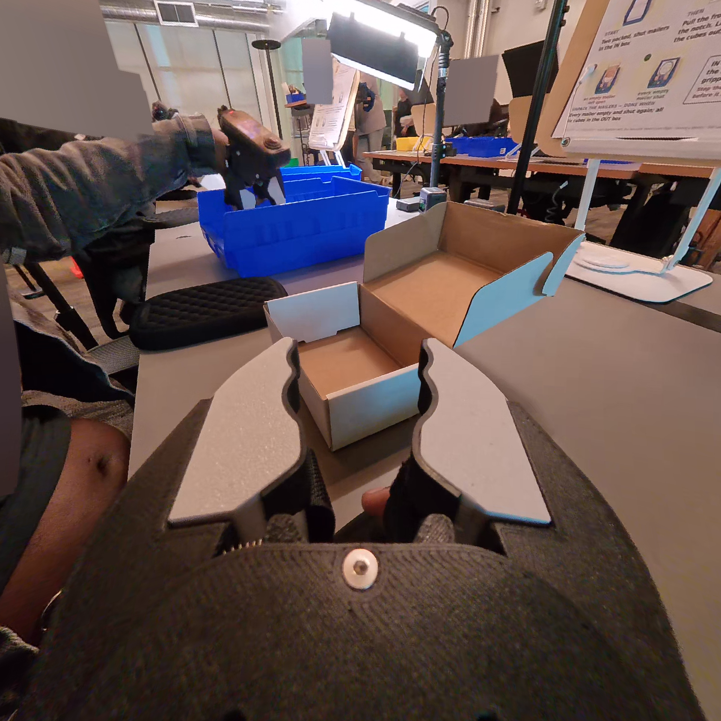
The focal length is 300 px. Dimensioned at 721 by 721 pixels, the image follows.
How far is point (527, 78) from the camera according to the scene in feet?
5.187

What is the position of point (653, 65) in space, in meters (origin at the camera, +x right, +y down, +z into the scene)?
(0.351, -0.352, 0.362)

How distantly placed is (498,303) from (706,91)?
386 millimetres

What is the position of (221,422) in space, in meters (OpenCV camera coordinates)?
(-0.038, 0.017, 0.083)

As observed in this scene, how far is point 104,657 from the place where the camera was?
0.142 feet

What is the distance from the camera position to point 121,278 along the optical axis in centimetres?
92.3

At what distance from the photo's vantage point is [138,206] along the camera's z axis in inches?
18.39

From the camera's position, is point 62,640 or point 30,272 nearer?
point 62,640

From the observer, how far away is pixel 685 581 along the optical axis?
15.5 centimetres

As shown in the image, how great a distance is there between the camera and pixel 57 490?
216 mm

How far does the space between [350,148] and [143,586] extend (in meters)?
4.606

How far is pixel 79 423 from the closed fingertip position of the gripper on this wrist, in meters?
0.289

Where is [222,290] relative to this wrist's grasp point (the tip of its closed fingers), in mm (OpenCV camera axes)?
(-183, -85, 257)

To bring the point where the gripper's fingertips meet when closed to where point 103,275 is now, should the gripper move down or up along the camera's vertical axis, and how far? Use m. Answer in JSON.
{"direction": "up", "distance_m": 0.248}

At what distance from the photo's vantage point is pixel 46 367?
1.032 ft

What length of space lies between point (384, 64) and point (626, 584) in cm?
102.7

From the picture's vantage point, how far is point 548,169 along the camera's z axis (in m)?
1.562

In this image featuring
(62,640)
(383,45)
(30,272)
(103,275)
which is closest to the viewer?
(62,640)

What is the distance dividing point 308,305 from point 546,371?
241mm

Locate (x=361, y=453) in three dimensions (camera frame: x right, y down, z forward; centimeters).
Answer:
(0.1, 6.8, 22.1)

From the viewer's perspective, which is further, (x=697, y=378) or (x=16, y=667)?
(x=697, y=378)

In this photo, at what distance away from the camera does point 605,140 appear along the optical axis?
1.286ft

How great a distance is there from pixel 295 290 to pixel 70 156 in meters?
0.325

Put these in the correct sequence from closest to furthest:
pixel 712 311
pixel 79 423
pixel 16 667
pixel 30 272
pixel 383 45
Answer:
pixel 16 667, pixel 79 423, pixel 712 311, pixel 30 272, pixel 383 45

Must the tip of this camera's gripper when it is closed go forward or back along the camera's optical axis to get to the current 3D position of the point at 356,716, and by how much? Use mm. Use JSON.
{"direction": "back", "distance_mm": 108}

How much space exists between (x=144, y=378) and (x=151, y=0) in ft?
23.786

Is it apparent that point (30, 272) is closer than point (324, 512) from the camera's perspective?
No
